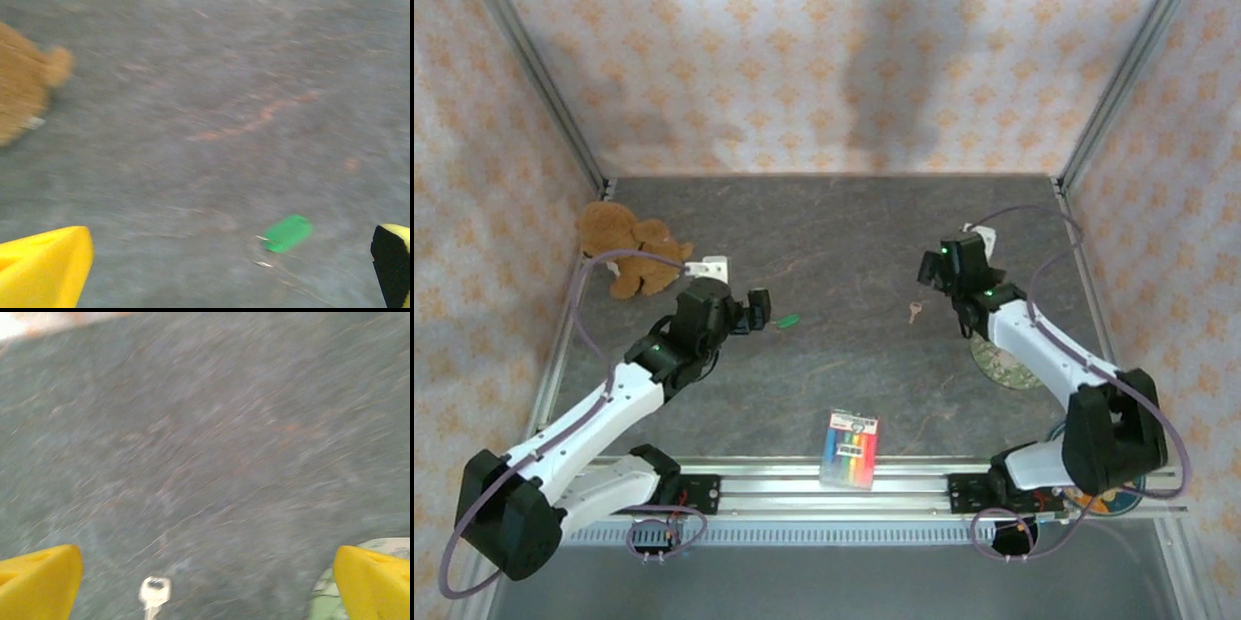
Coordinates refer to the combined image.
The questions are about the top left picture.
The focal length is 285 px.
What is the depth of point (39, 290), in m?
0.071
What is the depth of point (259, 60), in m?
0.387
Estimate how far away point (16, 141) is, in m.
0.282
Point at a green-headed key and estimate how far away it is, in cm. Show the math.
Location: (287, 233)
Endpoints: (278, 222), (294, 247)
Apparent span = sqrt((294 - 278)^2 + (247 - 222)^2) = 30 px
Physical span ≈ 2.7 cm
Depth = focal length * physical span / apparent span = 285 * 2.7 / 30 = 25.6 cm
